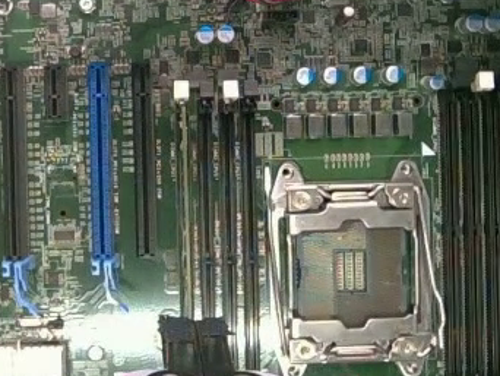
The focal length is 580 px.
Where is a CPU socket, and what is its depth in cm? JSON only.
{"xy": [357, 297], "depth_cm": 26.9}
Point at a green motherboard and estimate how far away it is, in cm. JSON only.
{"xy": [28, 41], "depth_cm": 27.6}
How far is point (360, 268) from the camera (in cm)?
26.9
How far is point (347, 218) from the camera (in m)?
0.264
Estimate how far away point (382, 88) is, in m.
0.272
